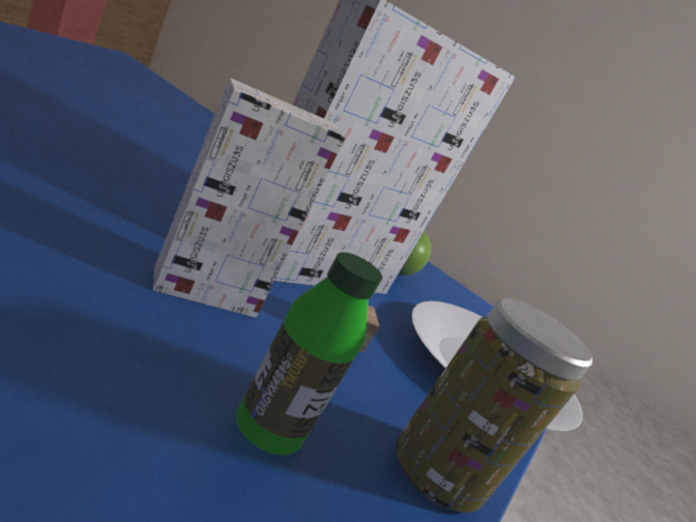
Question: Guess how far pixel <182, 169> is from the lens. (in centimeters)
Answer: 70.7

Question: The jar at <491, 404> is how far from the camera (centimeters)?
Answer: 35.5

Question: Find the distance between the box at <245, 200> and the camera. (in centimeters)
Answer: 42.7

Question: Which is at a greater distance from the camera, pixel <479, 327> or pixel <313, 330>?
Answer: pixel <479, 327>

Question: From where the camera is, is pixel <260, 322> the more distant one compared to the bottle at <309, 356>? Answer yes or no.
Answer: yes

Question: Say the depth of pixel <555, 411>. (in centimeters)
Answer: 36.0

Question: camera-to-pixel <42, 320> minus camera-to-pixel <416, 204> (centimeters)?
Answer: -25.0

